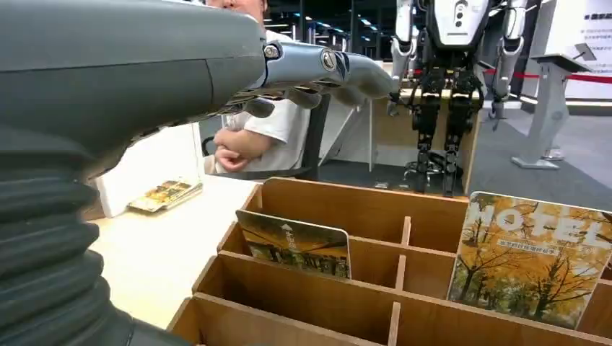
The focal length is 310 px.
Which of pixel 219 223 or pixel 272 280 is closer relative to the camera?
pixel 272 280

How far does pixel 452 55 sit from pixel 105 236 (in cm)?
200.7

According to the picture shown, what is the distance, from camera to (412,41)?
1.868 m

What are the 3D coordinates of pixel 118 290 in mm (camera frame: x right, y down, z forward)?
(-189, 117, 317)

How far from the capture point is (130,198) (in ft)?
1.564

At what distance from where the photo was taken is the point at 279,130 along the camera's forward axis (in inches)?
31.43

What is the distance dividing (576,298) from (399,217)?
0.086m

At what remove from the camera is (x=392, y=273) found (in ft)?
0.555

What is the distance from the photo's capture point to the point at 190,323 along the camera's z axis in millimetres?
161

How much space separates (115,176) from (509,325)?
1.599 ft

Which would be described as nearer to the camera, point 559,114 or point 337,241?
point 337,241

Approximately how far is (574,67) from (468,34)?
1.834 metres

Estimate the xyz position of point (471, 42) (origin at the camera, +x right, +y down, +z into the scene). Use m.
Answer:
(0.921, -0.735, 1.718)

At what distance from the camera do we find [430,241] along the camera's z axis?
18.5 centimetres

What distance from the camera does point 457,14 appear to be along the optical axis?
169.3cm

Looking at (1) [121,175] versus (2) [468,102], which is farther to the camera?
(2) [468,102]

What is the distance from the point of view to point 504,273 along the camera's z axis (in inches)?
5.77
